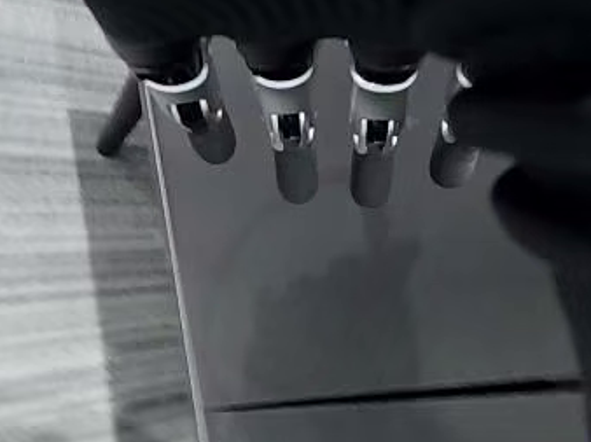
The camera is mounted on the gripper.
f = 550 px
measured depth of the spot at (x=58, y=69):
68.8 centimetres
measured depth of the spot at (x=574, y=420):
20.9 centimetres
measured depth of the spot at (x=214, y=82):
14.5 centimetres
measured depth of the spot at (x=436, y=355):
26.8 centimetres
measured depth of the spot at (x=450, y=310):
26.1 centimetres
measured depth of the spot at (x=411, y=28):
7.2 centimetres
